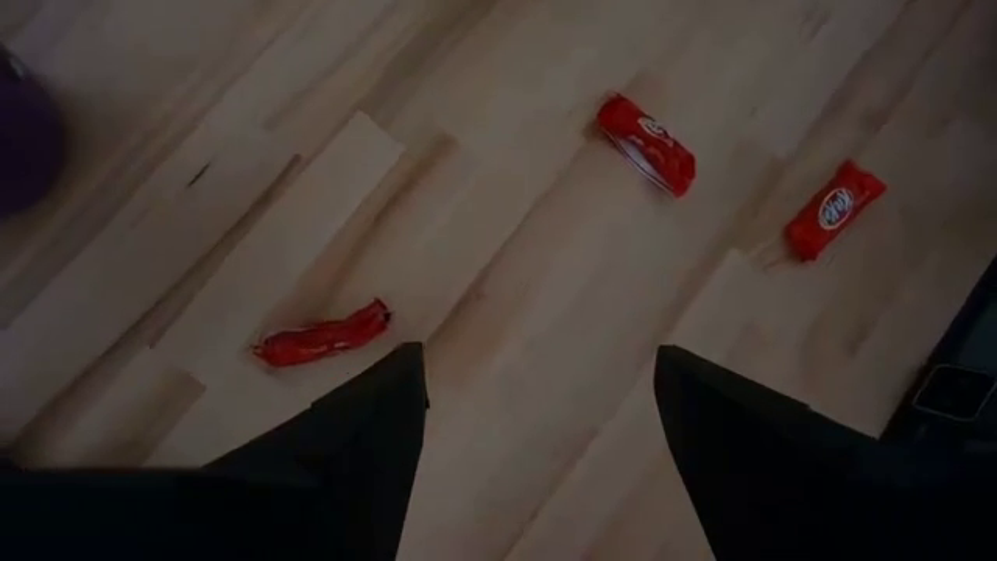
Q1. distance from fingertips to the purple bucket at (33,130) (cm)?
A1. 33.0 centimeters

